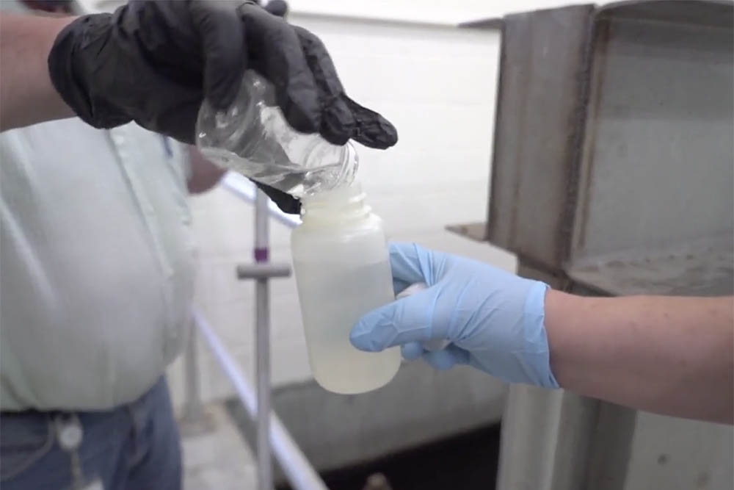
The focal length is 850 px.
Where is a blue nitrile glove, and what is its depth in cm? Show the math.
Pixel: (463, 316)
Opposite edges: (368, 314), (547, 340)
Size in the image = sqrt((547 - 368)^2 + (340 - 314)^2) = 181 px
Physical size ≈ 14.7 cm
Distance from the camera = focal length * physical size / size in the image = 850 * 14.7 / 181 = 69.0 cm
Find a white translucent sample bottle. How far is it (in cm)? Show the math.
Pixel: (342, 288)
Opposite edges: (335, 189), (351, 392)
Size in the image = sqrt((351 - 335)^2 + (392 - 189)^2) = 204 px
Physical size ≈ 16.2 cm
Distance from the camera = focal length * physical size / size in the image = 850 * 16.2 / 204 = 67.5 cm
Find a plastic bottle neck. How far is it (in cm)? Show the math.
Pixel: (335, 206)
Opposite edges: (301, 211), (364, 201)
Size in the image = sqrt((364 - 301)^2 + (211 - 201)^2) = 64 px
Physical size ≈ 5.0 cm
Distance from the camera = focal length * physical size / size in the image = 850 * 5.0 / 64 = 66.4 cm
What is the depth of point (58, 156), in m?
0.88
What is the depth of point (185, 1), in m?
0.58
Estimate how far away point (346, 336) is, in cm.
69.2
